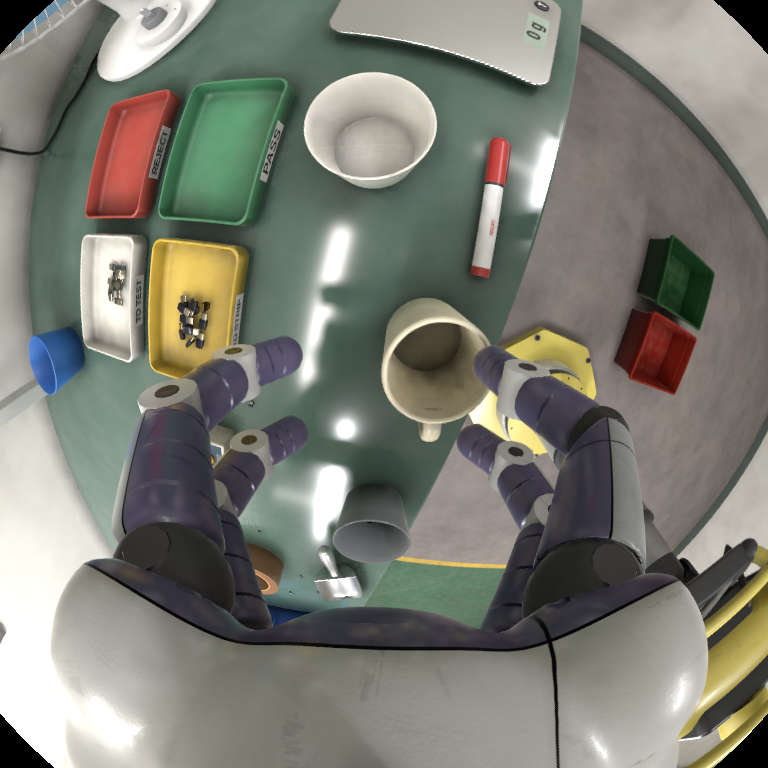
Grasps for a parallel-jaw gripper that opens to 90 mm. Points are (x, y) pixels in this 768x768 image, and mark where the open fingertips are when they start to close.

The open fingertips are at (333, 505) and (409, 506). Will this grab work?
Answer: Yes

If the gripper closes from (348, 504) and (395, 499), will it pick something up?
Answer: No

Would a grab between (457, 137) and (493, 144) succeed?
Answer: No

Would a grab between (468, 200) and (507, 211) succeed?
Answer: Yes

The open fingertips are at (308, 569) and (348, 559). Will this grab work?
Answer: Yes

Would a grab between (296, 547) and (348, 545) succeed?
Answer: No

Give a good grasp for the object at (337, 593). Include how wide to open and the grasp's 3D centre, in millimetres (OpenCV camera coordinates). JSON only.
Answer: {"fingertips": [[313, 572], [360, 574]], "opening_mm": 85, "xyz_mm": [-83, 333, 459]}

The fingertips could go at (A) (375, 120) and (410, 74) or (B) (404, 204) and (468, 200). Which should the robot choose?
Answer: A

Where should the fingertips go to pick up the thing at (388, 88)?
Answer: [[363, 70], [367, 121]]

